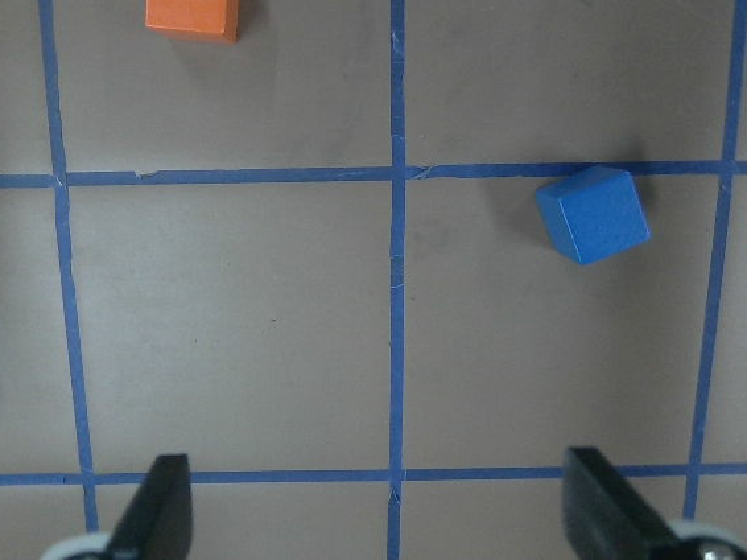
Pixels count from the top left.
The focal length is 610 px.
<question>How far vertically does the blue block sit from the gripper's forward line, in the gripper's own frame?
(1) up 0.055 meters
(2) down 0.055 meters</question>
<answer>1</answer>
<question>How far is the blue block laterally from where the fingertips are?
(1) right 0.159 meters
(2) left 0.159 meters</question>
<answer>1</answer>
<question>The blue block — how far ahead of the fingertips along the approach axis?
(1) 0.132 meters
(2) 0.241 meters</question>
<answer>2</answer>
